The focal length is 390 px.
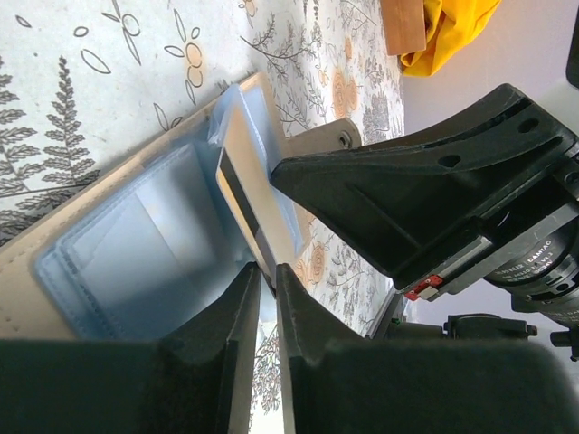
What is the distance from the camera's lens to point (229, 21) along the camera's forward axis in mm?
171

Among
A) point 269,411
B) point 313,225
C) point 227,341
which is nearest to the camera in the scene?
point 227,341

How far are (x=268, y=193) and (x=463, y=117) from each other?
100 millimetres

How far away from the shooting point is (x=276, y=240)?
0.194m

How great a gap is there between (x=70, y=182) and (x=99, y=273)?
0.026 meters

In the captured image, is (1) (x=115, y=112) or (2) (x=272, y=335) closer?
(1) (x=115, y=112)

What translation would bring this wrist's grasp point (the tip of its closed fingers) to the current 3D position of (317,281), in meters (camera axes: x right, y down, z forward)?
(0.028, 0.025, 0.127)

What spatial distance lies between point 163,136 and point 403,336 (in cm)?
40.7

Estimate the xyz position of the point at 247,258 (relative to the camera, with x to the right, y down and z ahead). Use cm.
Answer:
(-1.9, 1.9, 17.7)

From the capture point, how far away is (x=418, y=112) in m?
0.685

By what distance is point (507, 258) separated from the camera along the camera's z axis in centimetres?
17.8

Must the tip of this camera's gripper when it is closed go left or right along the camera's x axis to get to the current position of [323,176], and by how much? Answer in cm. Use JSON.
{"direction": "right", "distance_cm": 2.4}

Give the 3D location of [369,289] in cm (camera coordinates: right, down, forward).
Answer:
(8.6, 7.9, 42.4)

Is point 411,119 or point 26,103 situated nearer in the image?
point 26,103

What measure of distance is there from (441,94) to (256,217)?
0.600 meters

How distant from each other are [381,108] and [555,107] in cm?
30.7

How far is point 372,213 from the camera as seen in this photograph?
193 millimetres

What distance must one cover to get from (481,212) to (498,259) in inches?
0.92

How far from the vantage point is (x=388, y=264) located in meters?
0.201

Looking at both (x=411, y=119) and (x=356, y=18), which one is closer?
(x=356, y=18)

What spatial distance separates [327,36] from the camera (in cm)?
29.5

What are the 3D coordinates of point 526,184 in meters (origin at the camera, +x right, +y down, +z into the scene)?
(0.100, -0.014, 0.167)

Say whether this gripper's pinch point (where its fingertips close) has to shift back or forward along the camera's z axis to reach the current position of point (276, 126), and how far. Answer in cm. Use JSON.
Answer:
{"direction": "forward", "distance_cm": 5.7}

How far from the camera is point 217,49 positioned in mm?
162

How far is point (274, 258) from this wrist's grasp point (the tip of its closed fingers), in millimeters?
41

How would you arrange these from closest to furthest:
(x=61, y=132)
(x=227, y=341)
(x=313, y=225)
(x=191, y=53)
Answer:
(x=227, y=341) < (x=61, y=132) < (x=191, y=53) < (x=313, y=225)

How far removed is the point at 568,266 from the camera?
0.650 ft
